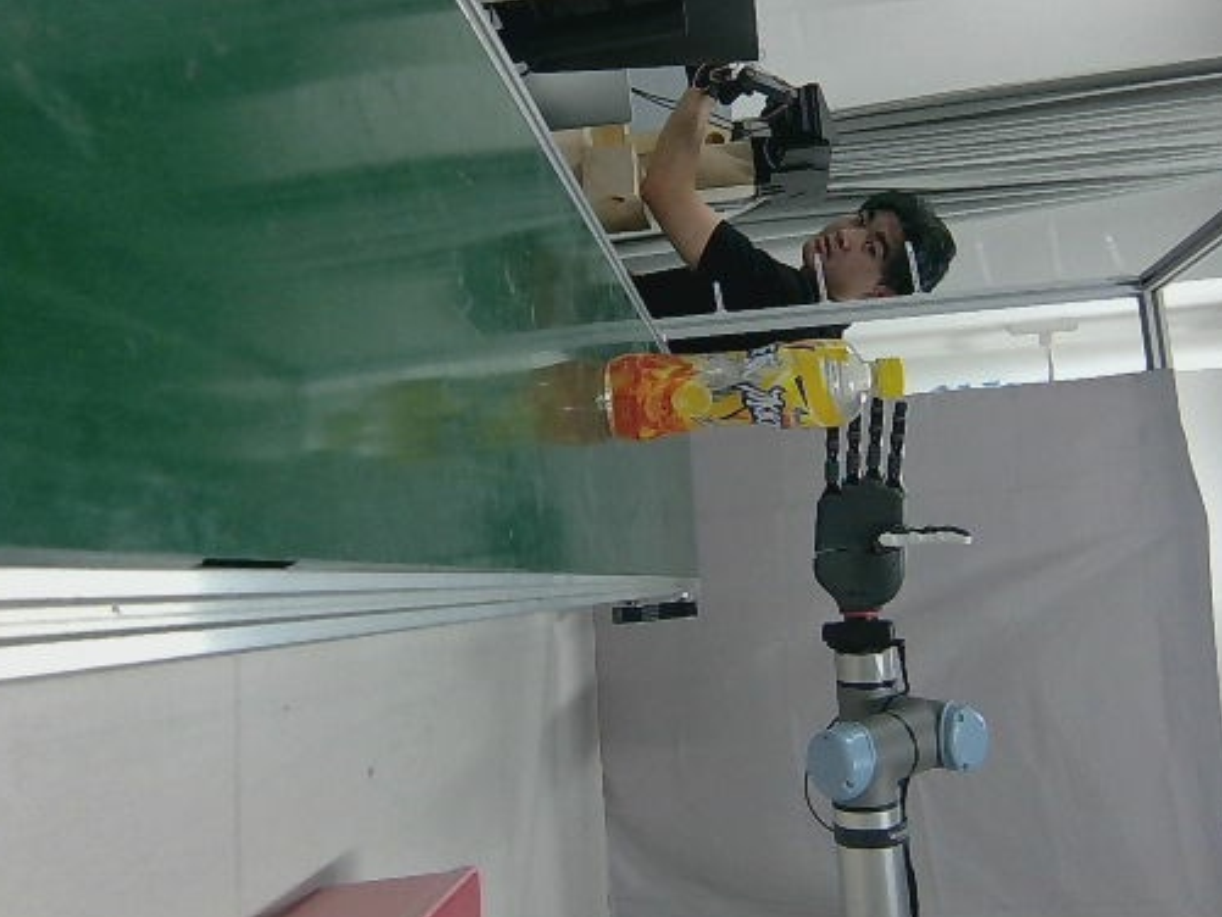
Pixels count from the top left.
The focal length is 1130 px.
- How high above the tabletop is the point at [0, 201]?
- ~0.0cm
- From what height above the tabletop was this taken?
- ~12.0cm
